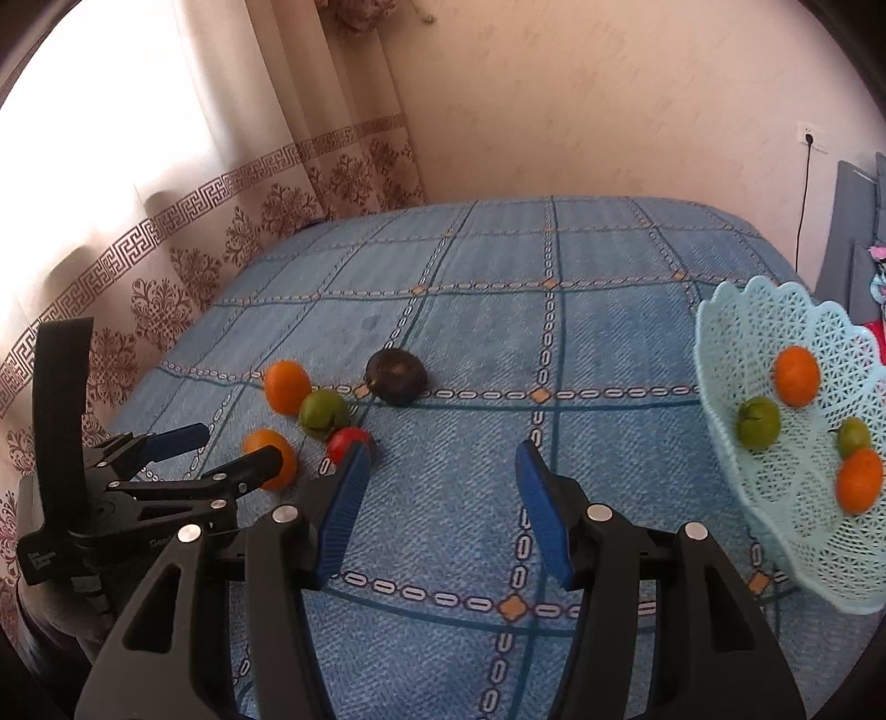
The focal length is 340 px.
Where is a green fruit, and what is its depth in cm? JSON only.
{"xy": [324, 414], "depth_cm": 20.5}
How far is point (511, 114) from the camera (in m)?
0.857
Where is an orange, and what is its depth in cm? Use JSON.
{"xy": [284, 481], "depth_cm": 18.5}
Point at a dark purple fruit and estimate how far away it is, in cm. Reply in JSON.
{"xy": [395, 373], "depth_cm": 22.2}
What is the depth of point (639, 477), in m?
0.149
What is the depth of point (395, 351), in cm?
23.4
